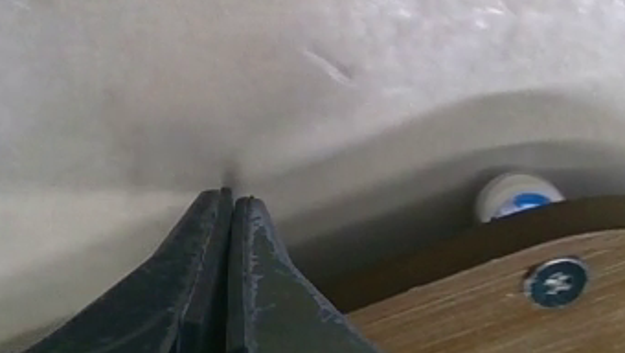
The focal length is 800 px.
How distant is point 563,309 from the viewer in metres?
0.15

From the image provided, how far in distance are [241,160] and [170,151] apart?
14 millimetres

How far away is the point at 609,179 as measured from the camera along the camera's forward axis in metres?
0.17

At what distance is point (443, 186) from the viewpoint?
16.5 centimetres

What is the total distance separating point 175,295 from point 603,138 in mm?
103

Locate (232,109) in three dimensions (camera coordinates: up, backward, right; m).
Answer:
(0.013, -0.149, -0.015)

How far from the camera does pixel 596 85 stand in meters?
0.15

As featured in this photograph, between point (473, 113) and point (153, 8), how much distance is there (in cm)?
6.5

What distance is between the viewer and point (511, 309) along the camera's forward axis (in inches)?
5.76

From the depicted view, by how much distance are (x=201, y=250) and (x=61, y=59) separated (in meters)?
0.05

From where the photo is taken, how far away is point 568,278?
144mm

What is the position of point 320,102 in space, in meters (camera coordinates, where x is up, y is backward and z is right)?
(0.014, -0.150, 0.001)

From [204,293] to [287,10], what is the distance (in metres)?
0.06

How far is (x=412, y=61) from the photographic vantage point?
14.7 centimetres

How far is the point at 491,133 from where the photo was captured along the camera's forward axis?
0.521ft

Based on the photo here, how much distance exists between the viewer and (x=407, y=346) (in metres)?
0.15

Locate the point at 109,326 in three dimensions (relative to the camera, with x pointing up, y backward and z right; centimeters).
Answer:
(-1.6, -8.6, -2.2)
